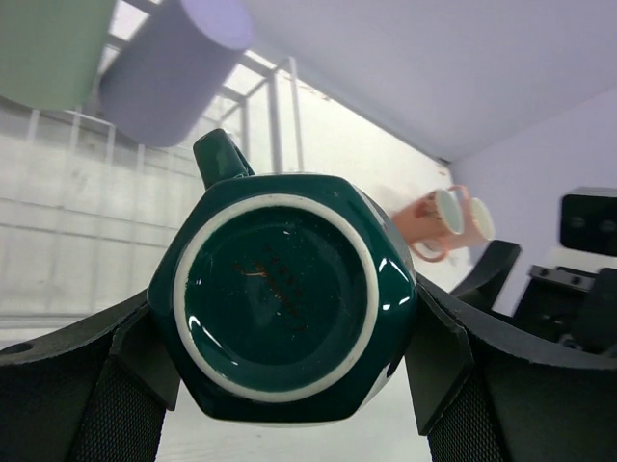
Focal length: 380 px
the spot at pixel (430, 316) depth estimate (millimetres) = 104
camera range gap the spot at pixel (477, 230) over the spot at pixel (496, 361) (millimetres) = 605
the spot at pixel (391, 255) depth (from camera) (millimetres) = 92
farther item, the spot at pixel (534, 305) vs the spot at pixel (255, 151) = spot at pixel (255, 151)
the spot at pixel (416, 66) depth from viewpoint (millimetres) = 681
